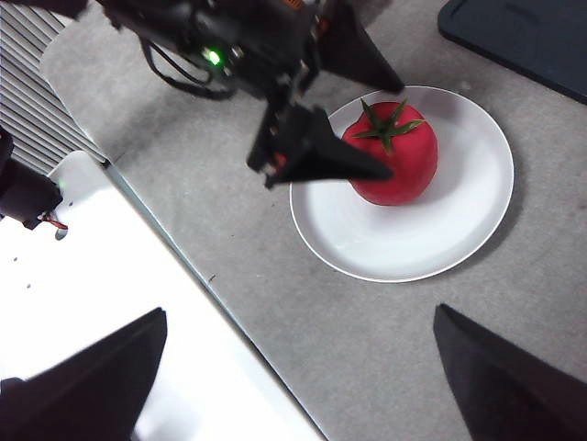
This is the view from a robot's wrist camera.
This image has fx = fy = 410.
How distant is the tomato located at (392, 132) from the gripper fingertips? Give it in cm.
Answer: Looks like 22.3 centimetres.
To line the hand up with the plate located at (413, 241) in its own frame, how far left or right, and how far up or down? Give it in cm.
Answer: It's 9.2 centimetres to the right and 6.8 centimetres down in the gripper's frame.
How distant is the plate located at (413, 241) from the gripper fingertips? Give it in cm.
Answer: Looks like 23.7 centimetres.
